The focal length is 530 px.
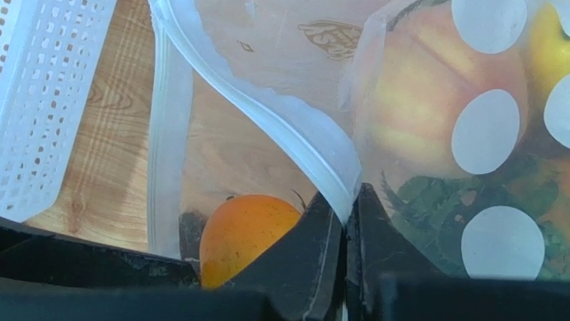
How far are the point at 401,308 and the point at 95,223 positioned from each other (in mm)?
433

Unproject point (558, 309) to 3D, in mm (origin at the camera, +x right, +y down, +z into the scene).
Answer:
(17, 9, 32)

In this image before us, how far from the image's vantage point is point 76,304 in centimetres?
3.6

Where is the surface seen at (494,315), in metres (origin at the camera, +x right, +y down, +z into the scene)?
(0.013, 0.010, 0.032)

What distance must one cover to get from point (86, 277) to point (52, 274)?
0.01 meters

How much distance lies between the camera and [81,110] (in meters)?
0.43

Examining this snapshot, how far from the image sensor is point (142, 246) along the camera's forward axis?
0.42m

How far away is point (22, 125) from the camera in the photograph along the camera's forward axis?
36.0cm

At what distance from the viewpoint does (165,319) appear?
1.37 inches

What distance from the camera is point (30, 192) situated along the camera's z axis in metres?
0.41

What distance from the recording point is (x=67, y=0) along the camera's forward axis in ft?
1.16

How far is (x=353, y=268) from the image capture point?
89mm

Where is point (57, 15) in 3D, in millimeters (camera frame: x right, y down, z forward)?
(-144, -93, 350)

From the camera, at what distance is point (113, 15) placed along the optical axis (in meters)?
0.43
